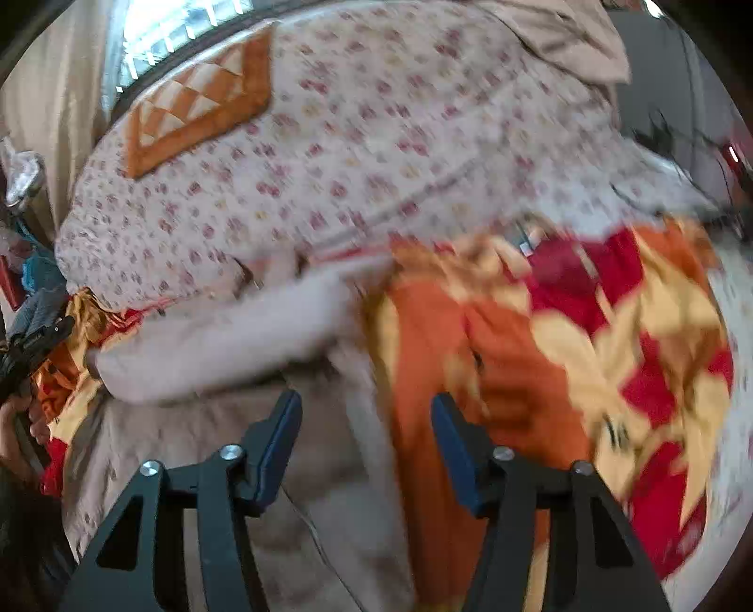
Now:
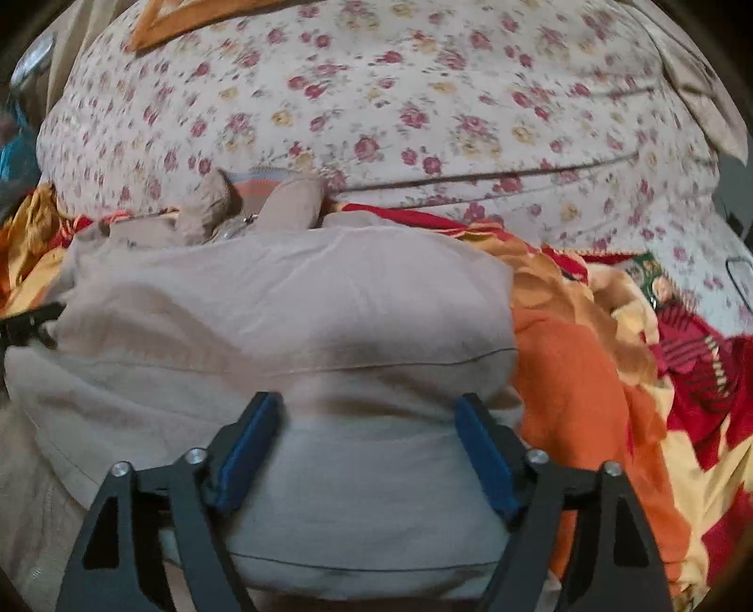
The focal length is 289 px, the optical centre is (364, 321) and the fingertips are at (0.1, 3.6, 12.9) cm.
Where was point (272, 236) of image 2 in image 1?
[272, 285]
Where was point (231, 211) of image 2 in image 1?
[246, 281]
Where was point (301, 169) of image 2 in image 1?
[282, 245]
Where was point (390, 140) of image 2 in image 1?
[329, 210]
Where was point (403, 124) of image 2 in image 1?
[333, 197]
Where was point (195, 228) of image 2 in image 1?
[229, 296]
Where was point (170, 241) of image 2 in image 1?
[215, 307]
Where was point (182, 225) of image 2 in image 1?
[219, 297]
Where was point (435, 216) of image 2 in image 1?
[367, 248]
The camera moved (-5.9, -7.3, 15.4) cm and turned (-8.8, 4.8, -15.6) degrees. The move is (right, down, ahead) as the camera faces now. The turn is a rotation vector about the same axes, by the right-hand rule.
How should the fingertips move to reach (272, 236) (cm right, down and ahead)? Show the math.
In image 1: (272, 285)
Lens distortion: too large to triangulate
Estimated depth ≈ 16.1 cm
Right of the camera ≈ -5.5 cm
Down from the camera ≈ -5.1 cm
Offset = (right, down, depth) − fingertips = (-5.5, -5.1, 16.1) − (0.1, 3.6, 12.9) = (-5.6, -8.7, 3.2) cm
If I closed now, would that point be between the fingertips? no
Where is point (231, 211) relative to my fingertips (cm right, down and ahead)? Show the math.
In image 1: (246, 281)
Lens distortion: too large to triangulate
Estimated depth ≈ 24.8 cm
Right of the camera ≈ -13.0 cm
Down from the camera ≈ -10.9 cm
Offset = (right, down, depth) − fingertips = (-13.0, -10.9, 24.8) − (0.1, 3.6, 12.9) = (-13.1, -14.5, 11.9) cm
If I closed now, would that point be between the fingertips? no
